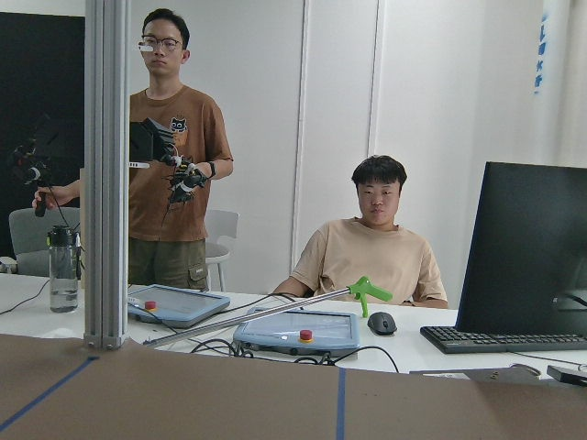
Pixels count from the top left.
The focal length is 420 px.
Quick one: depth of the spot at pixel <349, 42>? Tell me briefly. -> 2.49 metres, roughly.
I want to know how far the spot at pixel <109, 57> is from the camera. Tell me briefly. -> Roughly 0.65 metres from the viewpoint.
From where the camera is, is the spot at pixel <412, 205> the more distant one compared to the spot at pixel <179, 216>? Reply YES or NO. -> YES
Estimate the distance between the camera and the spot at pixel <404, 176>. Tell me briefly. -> About 1.71 metres from the camera.
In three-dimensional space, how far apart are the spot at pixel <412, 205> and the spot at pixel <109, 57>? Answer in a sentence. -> I get 2.15 metres.
